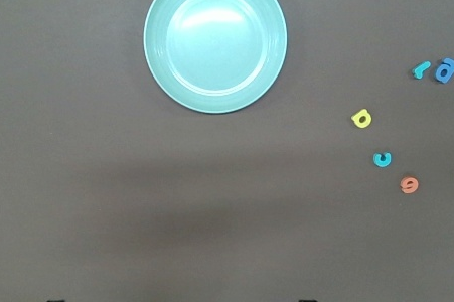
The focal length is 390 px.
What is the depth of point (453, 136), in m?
0.600
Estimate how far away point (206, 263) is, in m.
0.642
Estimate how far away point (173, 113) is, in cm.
58.3
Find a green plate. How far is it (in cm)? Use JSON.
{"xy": [215, 38], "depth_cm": 55.3}
